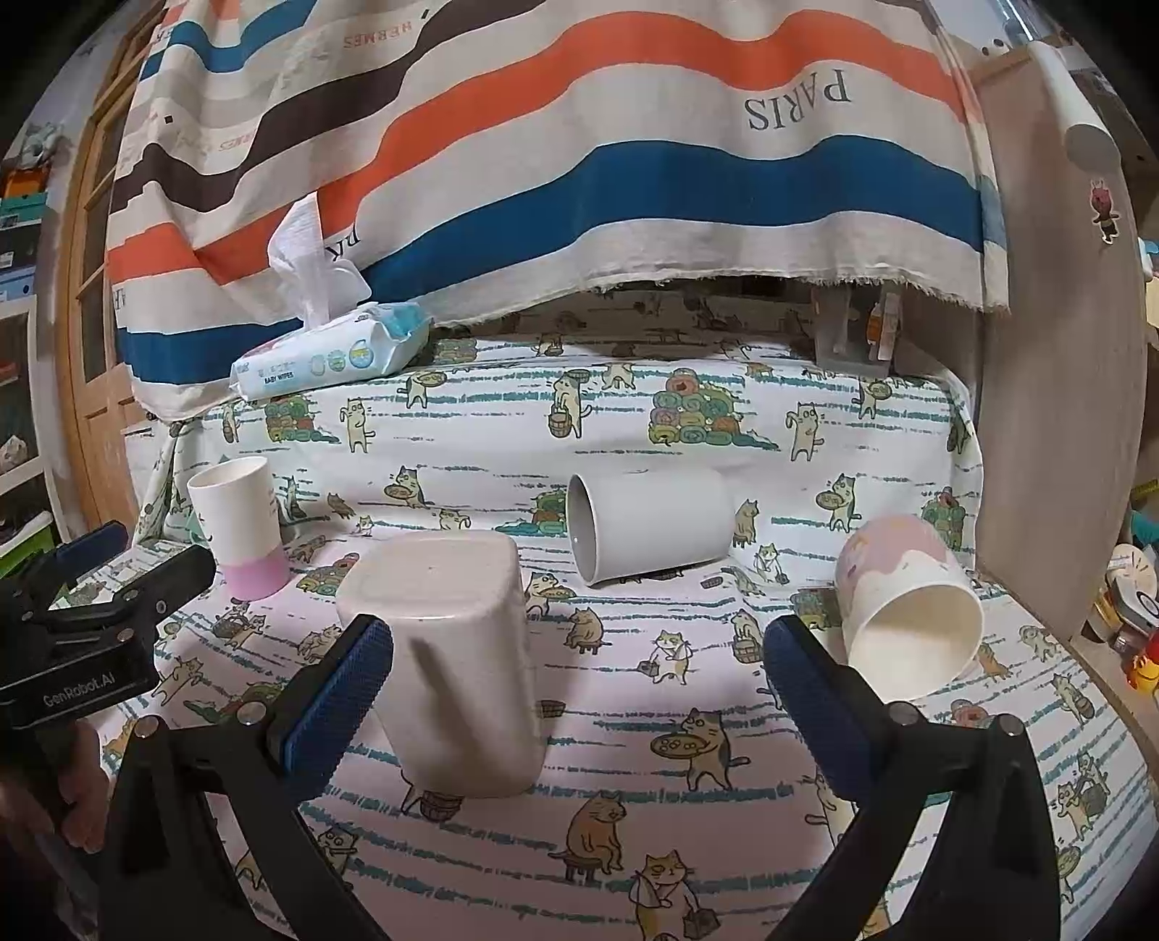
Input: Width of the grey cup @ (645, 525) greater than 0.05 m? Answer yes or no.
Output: Yes
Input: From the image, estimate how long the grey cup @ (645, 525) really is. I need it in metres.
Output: Around 0.133 m long.
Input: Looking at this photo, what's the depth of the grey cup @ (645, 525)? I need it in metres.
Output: Maybe 0.293 m.
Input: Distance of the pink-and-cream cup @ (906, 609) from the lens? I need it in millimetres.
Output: 209 mm.
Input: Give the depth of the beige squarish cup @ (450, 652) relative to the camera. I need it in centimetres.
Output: It's about 13.1 cm away.
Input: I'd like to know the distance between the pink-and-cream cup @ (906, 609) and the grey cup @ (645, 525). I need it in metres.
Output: My estimate is 0.182 m.
